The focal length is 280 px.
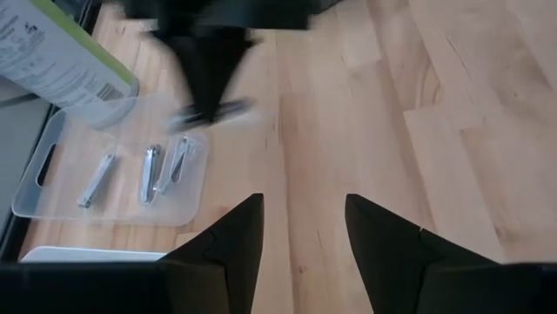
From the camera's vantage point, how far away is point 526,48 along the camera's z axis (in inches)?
11.67

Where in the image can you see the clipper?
(231, 107)

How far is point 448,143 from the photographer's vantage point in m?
0.28

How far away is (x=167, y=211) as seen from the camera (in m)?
0.34

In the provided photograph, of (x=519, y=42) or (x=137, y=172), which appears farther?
(x=137, y=172)

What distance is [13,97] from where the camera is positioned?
525mm

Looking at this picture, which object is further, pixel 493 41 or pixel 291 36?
pixel 291 36

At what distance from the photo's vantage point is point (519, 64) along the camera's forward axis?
0.956 feet

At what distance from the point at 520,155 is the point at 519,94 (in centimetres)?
6.8

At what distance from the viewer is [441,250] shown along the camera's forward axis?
0.06 metres

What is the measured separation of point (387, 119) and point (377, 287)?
0.847 ft

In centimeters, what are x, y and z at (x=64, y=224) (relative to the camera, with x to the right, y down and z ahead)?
(-29.5, 8.8, 38.0)

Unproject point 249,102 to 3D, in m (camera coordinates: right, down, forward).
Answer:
(-0.042, -0.076, 0.375)

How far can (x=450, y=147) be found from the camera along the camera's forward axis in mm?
278

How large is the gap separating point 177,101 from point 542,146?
42.9 centimetres

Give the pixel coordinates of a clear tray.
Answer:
[113,188]

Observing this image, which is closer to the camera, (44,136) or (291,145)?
(291,145)

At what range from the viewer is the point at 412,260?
62mm

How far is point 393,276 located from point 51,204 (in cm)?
49.0
